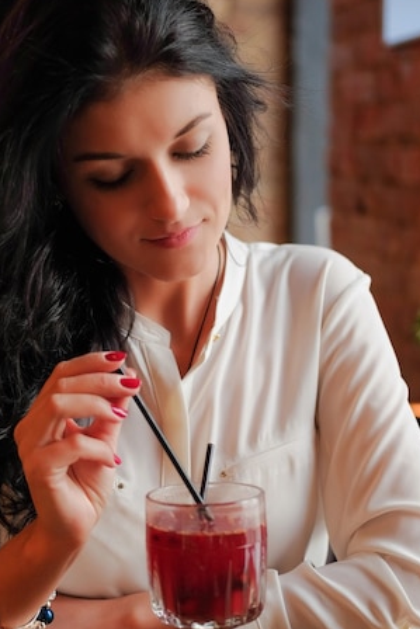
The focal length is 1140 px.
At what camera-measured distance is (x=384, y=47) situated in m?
3.47

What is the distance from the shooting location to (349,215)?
3.86 m

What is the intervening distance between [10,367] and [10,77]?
0.39m

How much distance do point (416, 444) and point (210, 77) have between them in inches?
22.4

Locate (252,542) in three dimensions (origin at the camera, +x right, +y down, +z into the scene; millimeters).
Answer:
(42, 226, 1143)

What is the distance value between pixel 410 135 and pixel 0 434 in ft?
6.74

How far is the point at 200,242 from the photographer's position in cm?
150

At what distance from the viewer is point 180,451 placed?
5.26 feet

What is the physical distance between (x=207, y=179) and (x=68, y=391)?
42cm

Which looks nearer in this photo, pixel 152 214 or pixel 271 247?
pixel 152 214

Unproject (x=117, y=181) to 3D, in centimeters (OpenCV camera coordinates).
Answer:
(-12, -17, 148)

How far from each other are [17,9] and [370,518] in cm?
82

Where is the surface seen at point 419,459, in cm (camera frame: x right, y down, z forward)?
(28, 19, 153)

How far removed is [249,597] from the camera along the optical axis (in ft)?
3.78

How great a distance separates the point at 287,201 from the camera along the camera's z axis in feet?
16.5

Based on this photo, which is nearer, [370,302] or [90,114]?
[90,114]

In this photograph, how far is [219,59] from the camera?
1571mm

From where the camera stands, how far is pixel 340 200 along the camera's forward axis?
394 cm

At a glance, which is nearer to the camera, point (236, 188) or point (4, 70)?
point (4, 70)

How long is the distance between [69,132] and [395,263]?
6.97 feet

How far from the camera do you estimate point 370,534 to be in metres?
1.49
